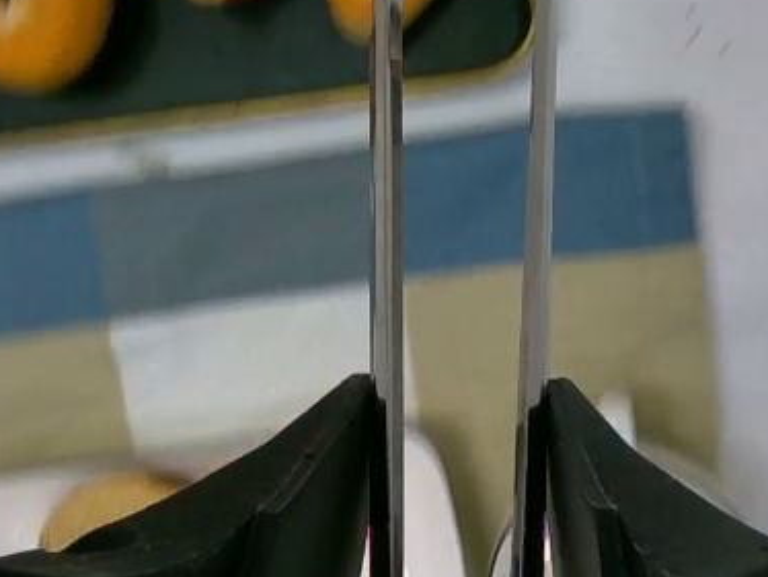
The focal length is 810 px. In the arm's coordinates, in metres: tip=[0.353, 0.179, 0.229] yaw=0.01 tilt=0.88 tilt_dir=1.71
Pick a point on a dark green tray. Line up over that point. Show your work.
Dark green tray: pixel (274, 52)
Spot straight below the gripper: (552, 335)
Offset right in the picture ≈ -0.126 m
Offset up in the picture ≈ 0.127 m
Picture right, in the arm's axes = (cos(yaw), sin(yaw)) = (cos(0.01), sin(0.01)) = (1.000, 0.010)
Picture up, in the arm's axes = (-sin(yaw), cos(yaw)) = (-0.010, 1.000)
Move = offset right × picture right + offset up × picture up = -0.126 × (1.000, 0.010) + 0.127 × (-0.010, 1.000) = (-0.127, 0.126) m
New position = tip + move = (0.353, 0.179) + (-0.127, 0.126) = (0.226, 0.305) m
Length of the move = √((-0.127)² + 0.126²) = 0.179 m
Lined up before the move (within 0.02 m)? 0.179 ≥ 0.02, so no
